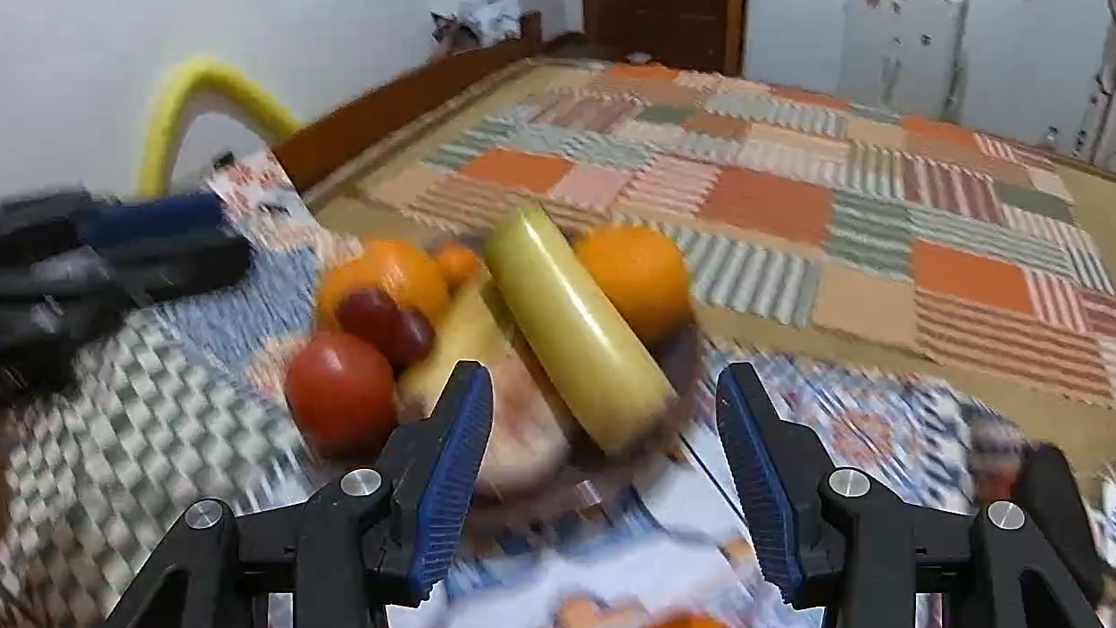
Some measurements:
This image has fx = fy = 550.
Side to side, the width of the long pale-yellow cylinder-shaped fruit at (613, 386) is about 3.5 centimeters.
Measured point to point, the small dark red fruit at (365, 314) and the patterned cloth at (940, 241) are 74.6 centimeters apart.
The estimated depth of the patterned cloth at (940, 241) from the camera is 67.8 centimeters.
